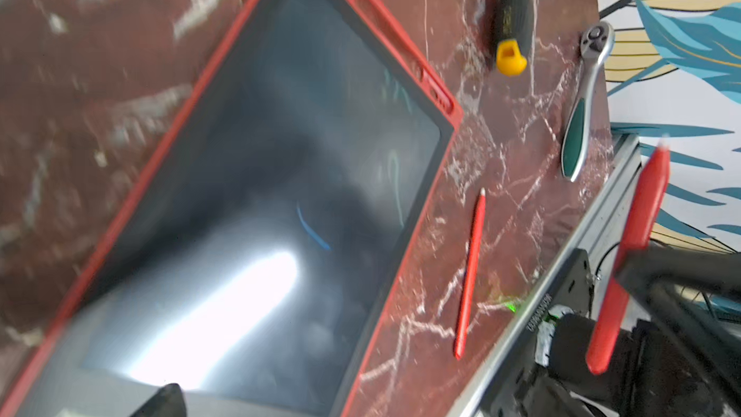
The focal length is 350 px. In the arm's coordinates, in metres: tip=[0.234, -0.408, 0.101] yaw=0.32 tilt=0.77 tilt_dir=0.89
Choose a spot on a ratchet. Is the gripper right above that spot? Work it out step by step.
Ratchet: pixel (586, 98)
Spot straight below the gripper: (243, 303)
Offset right in the image ≈ 0.331 m
Offset up in the image ≈ 0.114 m
Image right, in the arm's axes = (cos(yaw), sin(yaw)) = (cos(0.32), sin(0.32)) = (0.949, 0.315)
Image up, in the arm's axes = (-sin(yaw), cos(yaw)) = (-0.315, 0.949)
Move = offset right × image right + offset up × image up = 0.331 × (0.949, 0.315) + 0.114 × (-0.315, 0.949) = (0.278, 0.212) m
Goal = tip + move = (0.234, -0.408) + (0.278, 0.212) = (0.512, -0.196) m
Distance to move = √(0.278² + 0.212²) = 0.350 m
Lined up (within 0.02 m)? 0.350 ≥ 0.02, so no
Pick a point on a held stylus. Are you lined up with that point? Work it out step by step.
Held stylus: pixel (641, 212)
Spot straight below the gripper: (243, 303)
Offset right in the image ≈ 0.125 m
Offset up in the image ≈ 0.038 m
Image right, in the arm's axes = (cos(yaw), sin(yaw)) = (cos(0.32), sin(0.32)) = (0.949, 0.315)
Image up, in the arm's axes = (-sin(yaw), cos(yaw)) = (-0.315, 0.949)
Move = offset right × image right + offset up × image up = 0.125 × (0.949, 0.315) + 0.038 × (-0.315, 0.949) = (0.107, 0.075) m
Goal = tip + move = (0.234, -0.408) + (0.107, 0.075) = (0.341, -0.333) m
Distance to move = √(0.107² + 0.075²) = 0.131 m
Lined up (within 0.02 m)? 0.131 ≥ 0.02, so no
